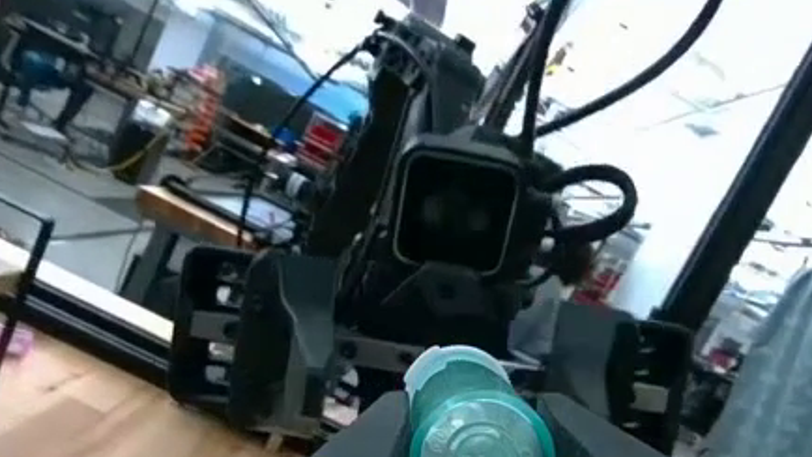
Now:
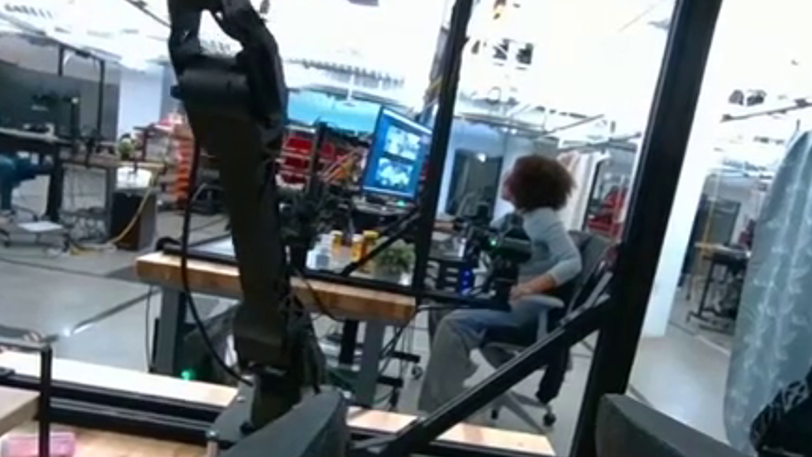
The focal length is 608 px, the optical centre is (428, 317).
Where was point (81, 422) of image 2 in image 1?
[41, 325]
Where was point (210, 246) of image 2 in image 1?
[216, 198]
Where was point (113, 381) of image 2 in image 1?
[86, 294]
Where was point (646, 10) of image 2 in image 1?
[687, 112]
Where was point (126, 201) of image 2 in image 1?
[137, 134]
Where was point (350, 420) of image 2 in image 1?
[324, 411]
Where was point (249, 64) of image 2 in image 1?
moved
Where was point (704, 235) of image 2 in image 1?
hidden
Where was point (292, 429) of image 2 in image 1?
on the gripper
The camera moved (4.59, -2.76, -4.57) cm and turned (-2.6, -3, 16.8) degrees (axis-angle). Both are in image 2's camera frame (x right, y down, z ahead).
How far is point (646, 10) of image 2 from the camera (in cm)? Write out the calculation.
In image 1: (687, 112)
Lens distortion: small
Corrected for the turn = (687, 112) rotated by (2.6, 3, -16.8) degrees = (652, 2)
Disparity in y = 2 - 10 = -8 px, too small to triangulate
Estimated depth ~ 433.9 cm
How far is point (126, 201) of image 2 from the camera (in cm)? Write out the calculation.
In image 1: (137, 134)
Lens distortion: small
Corrected for the turn = (137, 134) rotated by (2.6, 3, -16.8) degrees = (128, 196)
Disparity in y = 196 - 201 = -5 px, too small to triangulate
Estimated depth ~ 502.8 cm
